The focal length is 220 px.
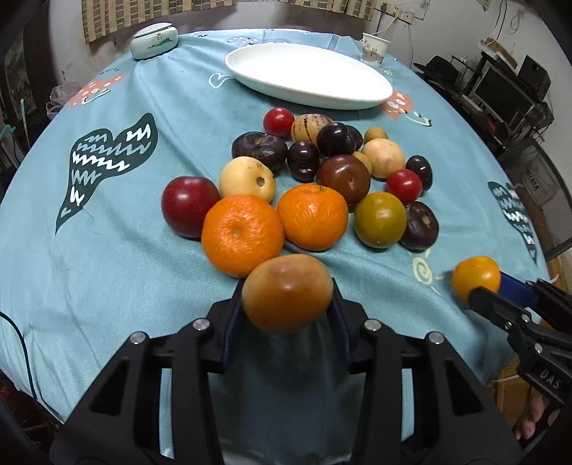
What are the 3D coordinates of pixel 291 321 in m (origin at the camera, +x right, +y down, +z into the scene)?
(0.002, 0.040, 0.086)

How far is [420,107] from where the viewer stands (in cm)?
30.8

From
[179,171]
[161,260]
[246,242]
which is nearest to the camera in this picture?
[246,242]

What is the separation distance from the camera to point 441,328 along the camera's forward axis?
0.115 meters

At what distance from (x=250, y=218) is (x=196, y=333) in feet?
0.204

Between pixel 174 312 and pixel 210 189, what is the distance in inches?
3.10

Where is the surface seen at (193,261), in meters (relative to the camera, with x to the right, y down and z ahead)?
(-0.059, 0.022, 0.131)

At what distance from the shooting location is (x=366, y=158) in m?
0.174

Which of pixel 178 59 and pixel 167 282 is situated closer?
pixel 167 282

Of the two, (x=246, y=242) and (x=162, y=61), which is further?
(x=162, y=61)

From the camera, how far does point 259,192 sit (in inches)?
5.39

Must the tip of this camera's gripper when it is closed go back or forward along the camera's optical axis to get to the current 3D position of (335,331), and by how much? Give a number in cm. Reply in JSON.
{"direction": "back", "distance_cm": 4.3}

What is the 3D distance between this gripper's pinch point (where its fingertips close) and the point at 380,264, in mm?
63

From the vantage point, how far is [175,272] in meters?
0.126

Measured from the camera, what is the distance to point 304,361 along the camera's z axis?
0.107m

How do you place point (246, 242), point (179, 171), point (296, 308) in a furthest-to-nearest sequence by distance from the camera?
point (179, 171)
point (246, 242)
point (296, 308)

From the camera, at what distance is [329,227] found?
0.123m

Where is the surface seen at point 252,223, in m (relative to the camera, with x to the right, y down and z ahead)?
(-0.017, -0.002, 0.110)

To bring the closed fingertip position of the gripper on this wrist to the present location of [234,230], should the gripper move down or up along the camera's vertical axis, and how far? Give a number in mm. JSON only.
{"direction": "up", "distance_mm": 33}

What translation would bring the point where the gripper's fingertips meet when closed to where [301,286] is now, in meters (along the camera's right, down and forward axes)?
(0.006, -0.011, -0.044)

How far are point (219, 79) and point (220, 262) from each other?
293 mm

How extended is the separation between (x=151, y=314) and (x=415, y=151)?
12.19 inches

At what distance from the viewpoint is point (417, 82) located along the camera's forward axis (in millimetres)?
372

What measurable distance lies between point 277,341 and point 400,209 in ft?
0.382

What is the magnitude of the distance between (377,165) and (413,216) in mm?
59

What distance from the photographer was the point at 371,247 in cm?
15.2

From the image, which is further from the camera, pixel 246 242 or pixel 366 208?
pixel 366 208
